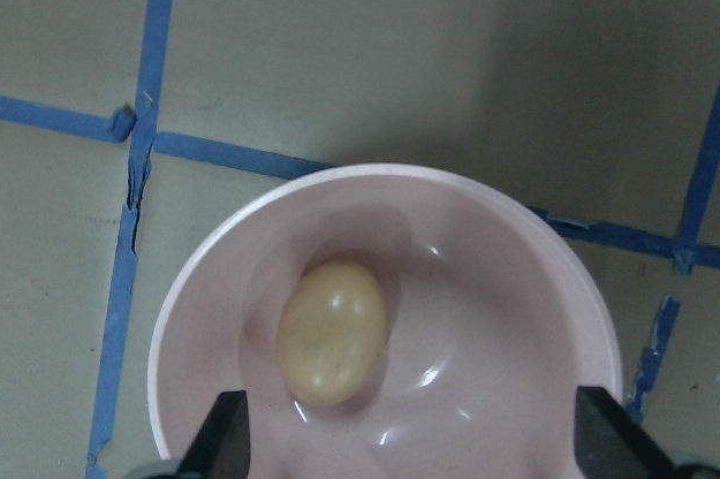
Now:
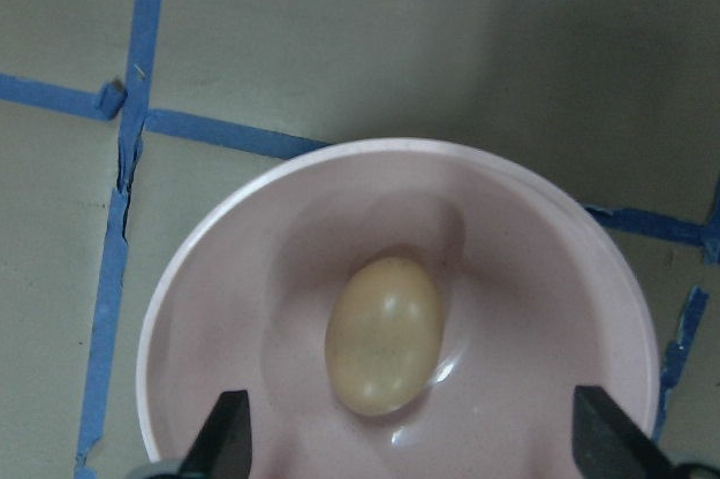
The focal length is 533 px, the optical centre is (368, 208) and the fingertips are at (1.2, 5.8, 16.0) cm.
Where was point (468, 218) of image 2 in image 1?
[450, 234]
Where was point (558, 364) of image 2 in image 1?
[536, 368]
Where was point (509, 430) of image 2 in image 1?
[492, 430]
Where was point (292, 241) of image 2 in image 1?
[289, 254]
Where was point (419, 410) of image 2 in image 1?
[409, 412]
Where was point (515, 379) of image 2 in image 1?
[498, 382]
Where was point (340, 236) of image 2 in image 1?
[333, 249]
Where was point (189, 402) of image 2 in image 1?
[194, 403]
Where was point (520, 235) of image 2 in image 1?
[498, 249]
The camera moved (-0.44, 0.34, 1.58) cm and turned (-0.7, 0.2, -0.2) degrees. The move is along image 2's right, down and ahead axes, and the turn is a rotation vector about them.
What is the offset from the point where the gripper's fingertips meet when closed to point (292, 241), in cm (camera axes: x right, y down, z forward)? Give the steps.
Match in image 1: (289, 254)
Lens distortion: small
Corrected for the turn = (289, 254) rotated by (0.7, -0.2, 0.2) degrees = (287, 247)
Disparity in y = 247 - 241 = 6 px, too small to triangulate
Estimated depth ≈ 19.6 cm
Right of the camera = (x - centre x) × depth / focal length = (292 - 368) × 19.6 / 533 = -2.8 cm
Down from the camera = (y - centre y) × depth / focal length = (241 - 208) × 19.6 / 533 = 1.2 cm
Offset = (right, down, depth) - fingertips = (-2.8, 1.2, 19.6) - (1.2, 5.8, 16.0) = (-4.0, -4.6, 3.6) cm
Would the fingertips close on that exact spot? no
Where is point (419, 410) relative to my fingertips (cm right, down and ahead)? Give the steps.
Match in image 1: (409, 412)
Lens distortion: small
Corrected for the turn = (409, 412) rotated by (0.7, -0.2, 0.2) degrees = (406, 405)
Disparity in x = 406 - 419 = -13 px
Pixels from centre = 406 - 368 = 38 px
Depth = (focal length × move right - pixels from centre × move ahead) / disparity = (533 × (-0.44) - 38 × 1.58) / (-13) = (-234.52 - 60.04) / (-13) = -294.56 / (-13) = 22.7 cm
Right of the camera = (x - centre x) × depth / focal length = (419 - 368) × 22.7 / 533 = 2.2 cm
Down from the camera = (y - centre y) × depth / focal length = (410 - 208) × 22.7 / 533 = 8.6 cm
Offset = (right, down, depth) - fingertips = (2.2, 8.6, 22.7) - (1.2, 5.8, 16.0) = (1.0, 2.8, 6.7) cm
Would the fingertips close on that exact spot? no
